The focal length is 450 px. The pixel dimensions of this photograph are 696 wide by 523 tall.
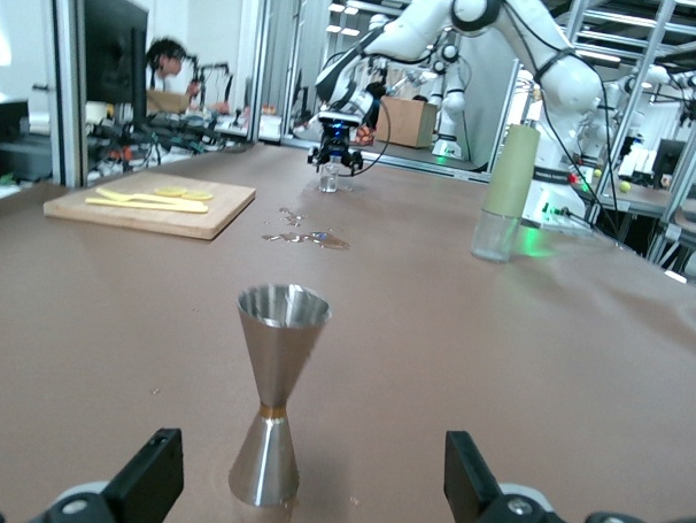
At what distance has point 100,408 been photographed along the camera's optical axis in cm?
28.9

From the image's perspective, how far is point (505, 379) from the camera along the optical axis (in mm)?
413

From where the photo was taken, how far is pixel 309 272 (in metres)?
0.59

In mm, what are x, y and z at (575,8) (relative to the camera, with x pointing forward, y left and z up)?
(1647, -836, 928)

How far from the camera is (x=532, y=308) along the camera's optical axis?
60.4 cm

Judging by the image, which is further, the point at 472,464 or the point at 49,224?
the point at 49,224

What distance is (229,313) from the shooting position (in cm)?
44.5

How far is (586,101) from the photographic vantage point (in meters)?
1.06

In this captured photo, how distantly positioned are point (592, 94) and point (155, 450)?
47.32 inches

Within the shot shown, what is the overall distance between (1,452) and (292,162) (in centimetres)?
138.7

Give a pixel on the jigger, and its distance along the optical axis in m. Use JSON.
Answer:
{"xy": [272, 404], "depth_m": 0.237}

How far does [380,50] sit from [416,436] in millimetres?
1096

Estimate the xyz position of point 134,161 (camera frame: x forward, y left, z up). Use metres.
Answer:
(1.113, 0.536, 0.251)

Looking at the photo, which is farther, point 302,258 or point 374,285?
point 302,258

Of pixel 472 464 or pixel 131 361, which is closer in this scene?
pixel 472 464

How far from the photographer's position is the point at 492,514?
0.329ft

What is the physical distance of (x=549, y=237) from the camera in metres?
1.08

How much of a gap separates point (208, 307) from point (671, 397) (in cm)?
46.9
